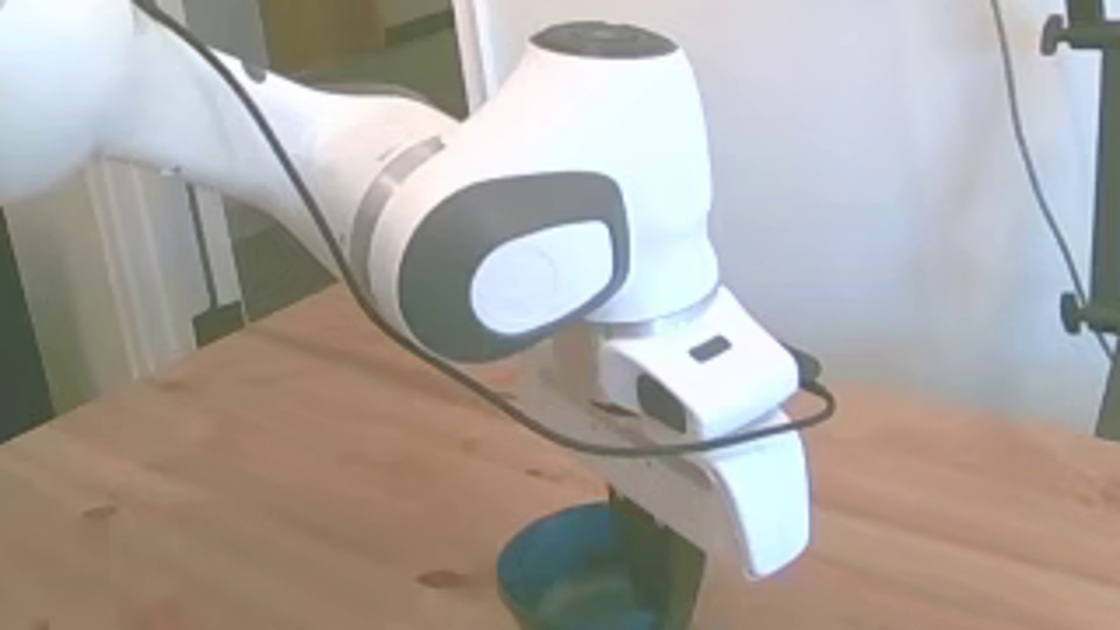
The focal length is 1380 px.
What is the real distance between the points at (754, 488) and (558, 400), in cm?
15.6
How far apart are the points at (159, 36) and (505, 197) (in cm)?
16.2
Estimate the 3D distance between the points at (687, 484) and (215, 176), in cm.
26.9
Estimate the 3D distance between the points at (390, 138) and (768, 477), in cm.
23.3
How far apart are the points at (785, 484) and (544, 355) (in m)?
0.165
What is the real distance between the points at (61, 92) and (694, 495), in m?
0.360
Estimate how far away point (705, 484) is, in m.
0.654
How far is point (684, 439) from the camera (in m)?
0.637
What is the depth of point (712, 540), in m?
0.661
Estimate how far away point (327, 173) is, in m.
0.645
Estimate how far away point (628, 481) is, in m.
0.713
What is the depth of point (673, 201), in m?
0.627
